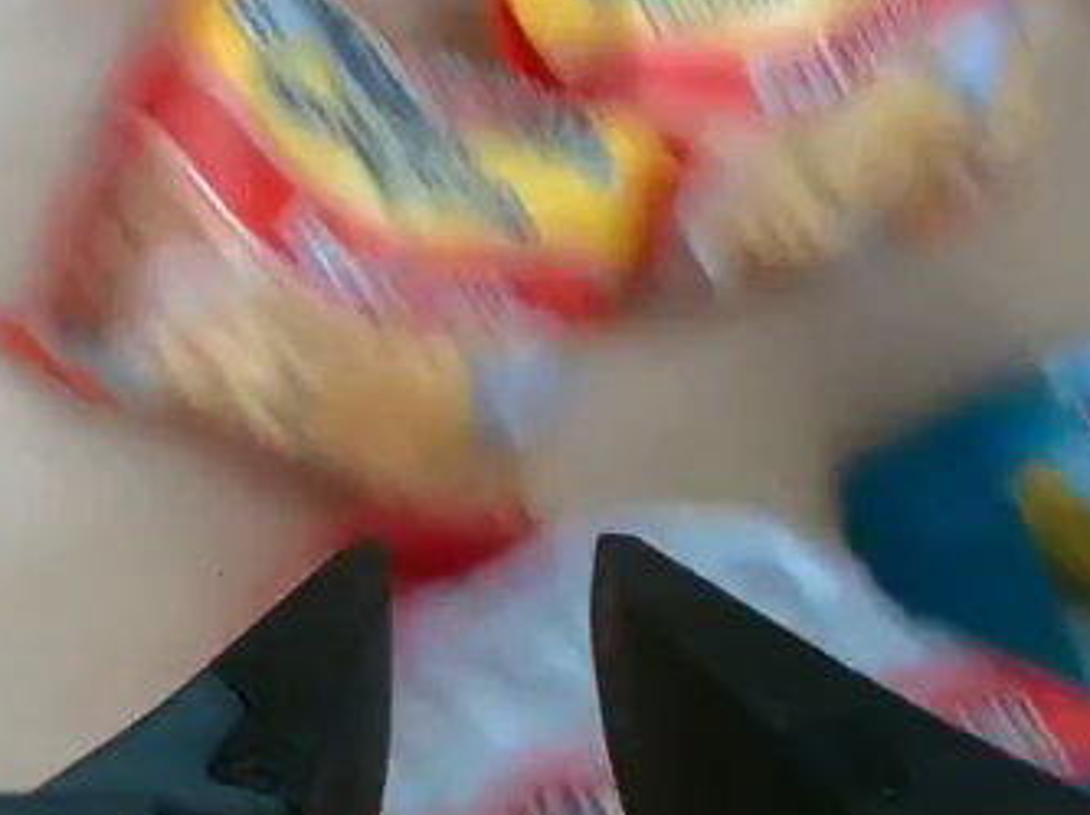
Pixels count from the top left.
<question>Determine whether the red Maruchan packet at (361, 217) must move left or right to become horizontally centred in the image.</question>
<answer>Right</answer>
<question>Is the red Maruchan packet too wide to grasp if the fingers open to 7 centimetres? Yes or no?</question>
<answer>Yes</answer>
